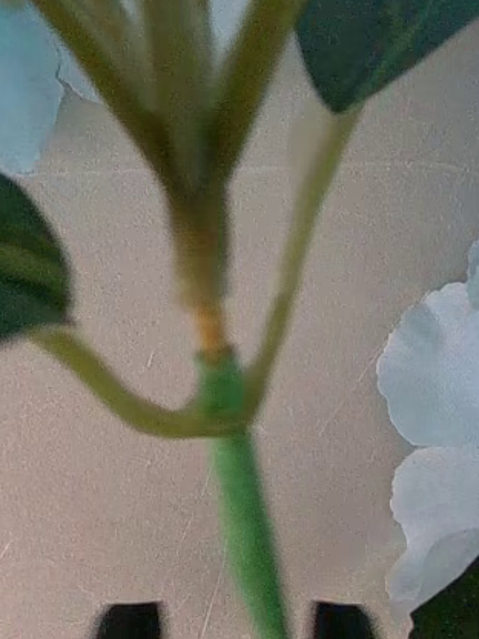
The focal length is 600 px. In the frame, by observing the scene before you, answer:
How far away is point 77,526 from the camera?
0.108 metres

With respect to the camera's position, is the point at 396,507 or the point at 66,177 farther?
the point at 396,507

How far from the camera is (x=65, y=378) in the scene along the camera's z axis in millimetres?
101

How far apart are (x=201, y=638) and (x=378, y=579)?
3.8 cm

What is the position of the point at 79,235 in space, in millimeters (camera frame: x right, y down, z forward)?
(-26, -13, 96)

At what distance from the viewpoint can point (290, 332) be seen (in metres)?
0.107

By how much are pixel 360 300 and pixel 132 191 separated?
0.143ft

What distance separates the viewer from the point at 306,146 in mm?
100

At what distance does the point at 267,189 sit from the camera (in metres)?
0.100

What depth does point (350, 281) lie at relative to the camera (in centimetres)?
10.6

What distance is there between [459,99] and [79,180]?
0.213 feet

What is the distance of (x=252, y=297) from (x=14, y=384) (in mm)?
42

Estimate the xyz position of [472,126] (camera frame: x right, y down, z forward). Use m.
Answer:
(0.040, -0.033, 0.103)

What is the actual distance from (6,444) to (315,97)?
0.078 metres

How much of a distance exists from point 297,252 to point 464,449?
0.049 meters

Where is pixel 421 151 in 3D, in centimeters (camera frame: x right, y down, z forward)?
(3.1, -2.9, 10.3)

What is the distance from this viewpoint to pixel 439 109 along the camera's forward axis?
0.102m

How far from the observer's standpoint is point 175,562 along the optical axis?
0.114 m

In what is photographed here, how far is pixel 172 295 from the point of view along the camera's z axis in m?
0.102
